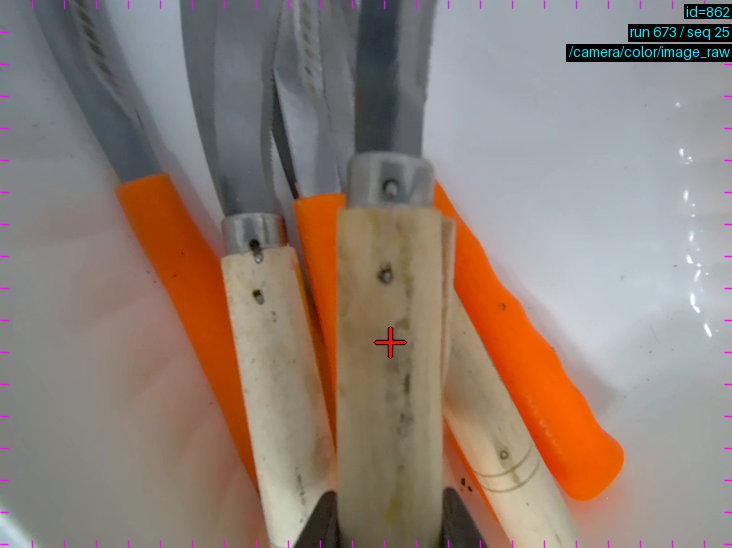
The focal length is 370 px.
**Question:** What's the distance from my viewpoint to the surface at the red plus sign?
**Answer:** About 2.5 in

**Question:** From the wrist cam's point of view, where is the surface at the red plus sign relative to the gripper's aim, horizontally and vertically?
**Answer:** 0.0 in left / 2.1 in up

